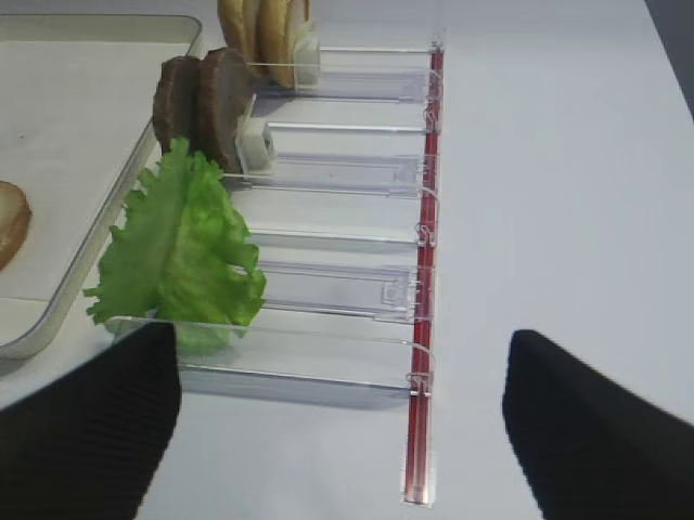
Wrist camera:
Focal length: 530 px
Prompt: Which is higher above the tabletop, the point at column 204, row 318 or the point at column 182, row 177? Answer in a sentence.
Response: It's the point at column 182, row 177.

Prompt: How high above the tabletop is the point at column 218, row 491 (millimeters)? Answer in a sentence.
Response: Its height is 0 mm.

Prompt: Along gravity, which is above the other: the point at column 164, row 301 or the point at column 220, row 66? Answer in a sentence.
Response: The point at column 220, row 66 is higher.

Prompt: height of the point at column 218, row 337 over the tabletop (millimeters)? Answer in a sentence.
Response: It's 22 mm up.

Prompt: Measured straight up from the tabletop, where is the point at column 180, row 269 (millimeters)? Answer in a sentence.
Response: It's 53 mm up.

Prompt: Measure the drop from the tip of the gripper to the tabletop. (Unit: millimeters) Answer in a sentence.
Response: The drop is 178 mm.

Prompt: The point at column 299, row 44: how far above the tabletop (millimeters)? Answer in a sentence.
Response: It's 53 mm up.

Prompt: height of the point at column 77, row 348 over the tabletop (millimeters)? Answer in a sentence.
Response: It's 0 mm up.

